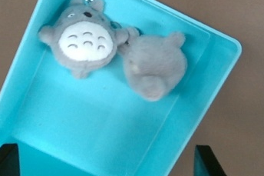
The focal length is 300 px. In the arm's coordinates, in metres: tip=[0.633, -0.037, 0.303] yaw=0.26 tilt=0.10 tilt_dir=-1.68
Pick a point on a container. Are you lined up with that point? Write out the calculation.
Container: at (30, 115)
Where the gripper would land: (124, 63)
Offset right in the image ≈ -0.160 m
Offset up in the image ≈ -0.102 m
Image right, in the arm's axes = (cos(yaw), sin(yaw)) = (cos(0.26), sin(0.26)) = (0.966, 0.257)
Image up, in the arm's axes = (-sin(yaw), cos(yaw)) = (-0.257, 0.966)
Move = offset right × image right + offset up × image up = -0.160 × (0.966, 0.257) + (-0.102) × (-0.257, 0.966) = (-0.128, -0.140) m
New position = tip + move = (0.633, -0.037) + (-0.128, -0.140) = (0.505, -0.177) m
Length of the move = √((-0.128)² + (-0.140)²) = 0.190 m
Lined up (within 0.02 m)? 0.190 ≥ 0.02, so no
